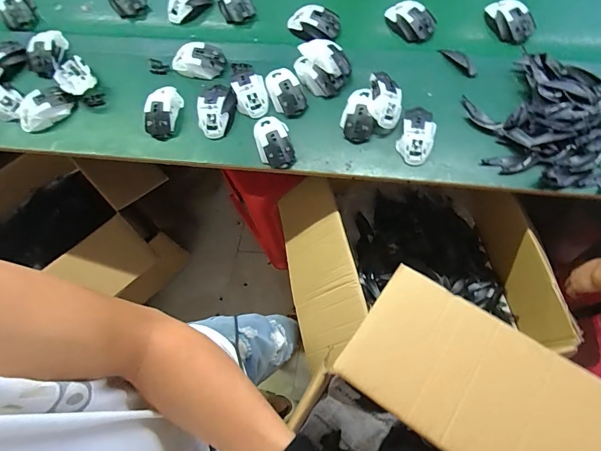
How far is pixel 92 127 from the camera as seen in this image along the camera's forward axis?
0.820 meters

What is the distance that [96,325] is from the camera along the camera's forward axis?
28.4 centimetres

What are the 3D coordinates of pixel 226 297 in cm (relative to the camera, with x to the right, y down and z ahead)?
(-27.5, 27.6, 141.5)

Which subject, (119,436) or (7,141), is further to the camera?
(7,141)

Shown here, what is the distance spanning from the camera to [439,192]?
3.114ft

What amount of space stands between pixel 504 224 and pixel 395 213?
0.920 feet

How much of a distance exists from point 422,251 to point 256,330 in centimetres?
49.7

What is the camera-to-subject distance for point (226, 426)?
317 mm

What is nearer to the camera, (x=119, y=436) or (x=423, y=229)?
(x=119, y=436)

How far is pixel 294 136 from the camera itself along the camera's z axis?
2.467ft

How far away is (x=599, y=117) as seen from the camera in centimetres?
62.9

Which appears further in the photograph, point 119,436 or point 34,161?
point 34,161

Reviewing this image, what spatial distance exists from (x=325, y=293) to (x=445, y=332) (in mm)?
322

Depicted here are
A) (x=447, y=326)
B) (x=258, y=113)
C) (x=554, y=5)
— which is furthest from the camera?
(x=554, y=5)

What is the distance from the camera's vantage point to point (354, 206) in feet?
3.163

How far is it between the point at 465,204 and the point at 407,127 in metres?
0.369

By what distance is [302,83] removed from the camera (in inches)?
30.15

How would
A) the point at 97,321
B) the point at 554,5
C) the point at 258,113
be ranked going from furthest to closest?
1. the point at 554,5
2. the point at 258,113
3. the point at 97,321

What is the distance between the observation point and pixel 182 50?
2.637 feet

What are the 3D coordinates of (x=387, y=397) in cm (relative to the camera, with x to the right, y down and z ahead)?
(10.9, 21.2, 42.9)

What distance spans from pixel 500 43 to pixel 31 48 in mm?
1019

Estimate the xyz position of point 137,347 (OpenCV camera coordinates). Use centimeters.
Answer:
(-13.2, 10.1, 31.2)

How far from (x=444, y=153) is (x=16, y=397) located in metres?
0.680
